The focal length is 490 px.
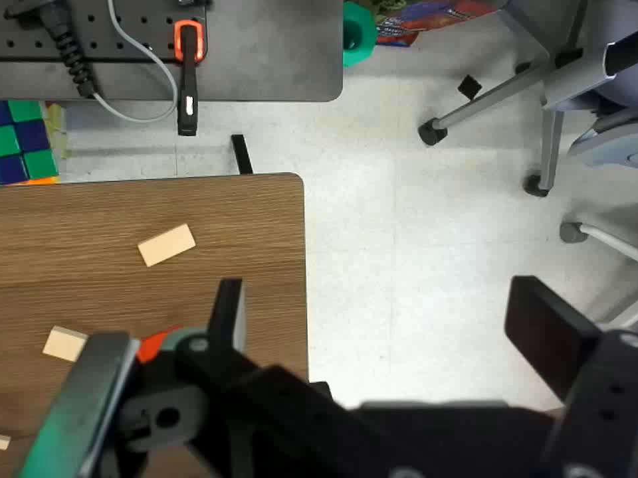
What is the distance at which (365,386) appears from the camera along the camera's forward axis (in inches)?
61.50

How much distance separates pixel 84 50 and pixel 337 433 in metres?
0.536

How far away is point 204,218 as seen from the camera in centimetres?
57.0

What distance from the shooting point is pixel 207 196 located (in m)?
0.566

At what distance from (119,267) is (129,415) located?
49.4cm

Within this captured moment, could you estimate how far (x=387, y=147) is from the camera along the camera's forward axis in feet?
4.696

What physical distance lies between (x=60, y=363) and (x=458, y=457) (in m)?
0.581

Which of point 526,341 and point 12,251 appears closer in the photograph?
point 526,341

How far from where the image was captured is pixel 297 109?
4.404 feet

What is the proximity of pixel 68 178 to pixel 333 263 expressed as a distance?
2.476ft

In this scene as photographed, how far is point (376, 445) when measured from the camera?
7.6 centimetres

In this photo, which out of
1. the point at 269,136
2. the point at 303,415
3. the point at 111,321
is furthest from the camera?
the point at 269,136

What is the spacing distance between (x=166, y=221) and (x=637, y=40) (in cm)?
64.9

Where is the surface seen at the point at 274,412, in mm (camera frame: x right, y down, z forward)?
(-8, 30, 84)

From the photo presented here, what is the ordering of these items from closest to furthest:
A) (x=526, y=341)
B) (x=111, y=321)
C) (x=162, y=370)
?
(x=162, y=370) < (x=526, y=341) < (x=111, y=321)

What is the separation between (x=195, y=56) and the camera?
0.517m

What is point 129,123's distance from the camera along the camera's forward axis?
4.038ft

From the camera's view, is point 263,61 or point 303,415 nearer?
point 303,415

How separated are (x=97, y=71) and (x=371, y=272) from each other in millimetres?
1098

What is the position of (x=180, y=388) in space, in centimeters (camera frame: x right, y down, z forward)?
(-3.0, 3.2, 10.3)

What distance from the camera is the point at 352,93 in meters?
1.373

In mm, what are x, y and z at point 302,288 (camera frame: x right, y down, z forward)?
(-22, 63, 620)

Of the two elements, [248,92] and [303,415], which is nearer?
[303,415]
